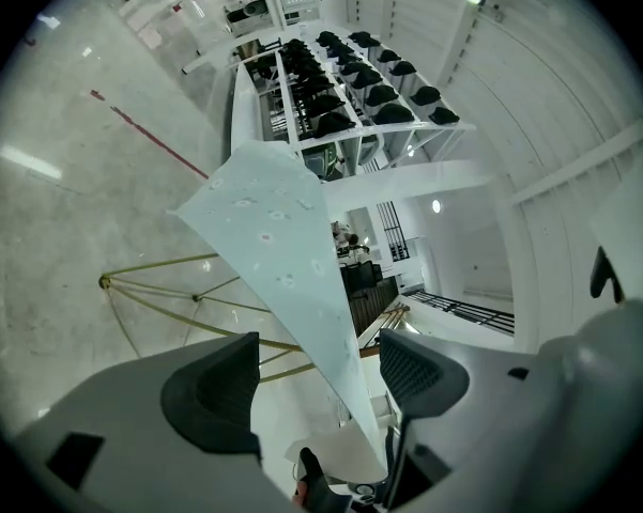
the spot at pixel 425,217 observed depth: 6.778 meters
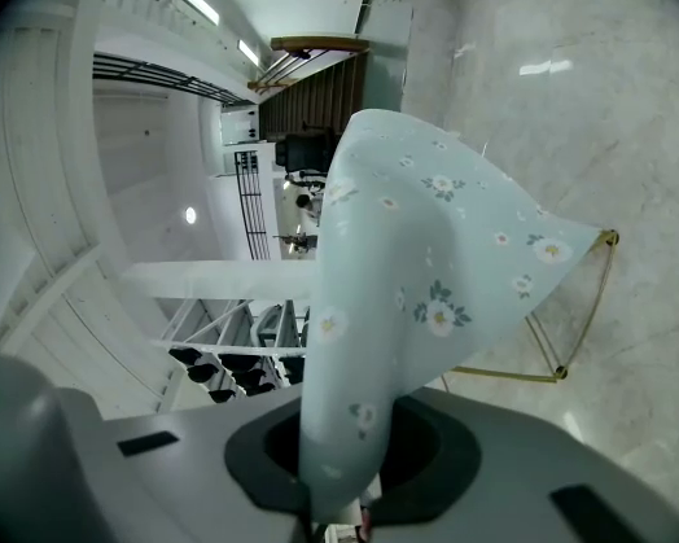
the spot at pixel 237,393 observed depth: 1.611 meters
